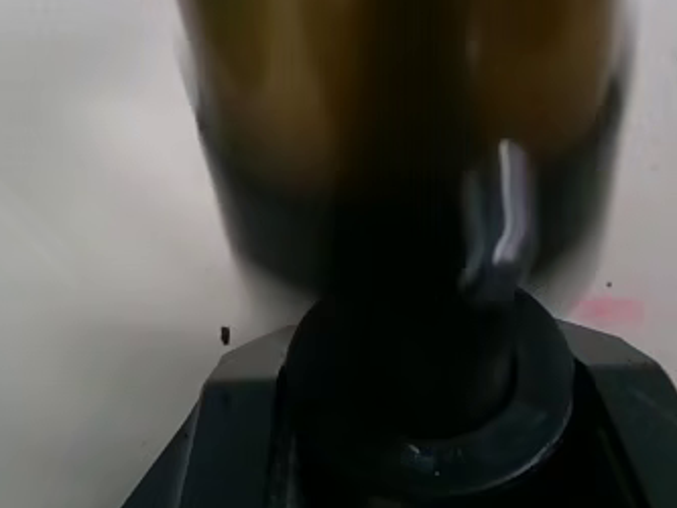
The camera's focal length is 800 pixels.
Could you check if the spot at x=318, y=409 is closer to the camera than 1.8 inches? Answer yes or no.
No
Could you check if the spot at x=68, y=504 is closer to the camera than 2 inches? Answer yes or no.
No
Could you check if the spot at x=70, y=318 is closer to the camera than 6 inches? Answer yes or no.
Yes
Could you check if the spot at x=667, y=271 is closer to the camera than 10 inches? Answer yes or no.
Yes
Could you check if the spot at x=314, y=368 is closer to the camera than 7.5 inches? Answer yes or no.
Yes
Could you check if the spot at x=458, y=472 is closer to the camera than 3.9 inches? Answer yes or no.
Yes
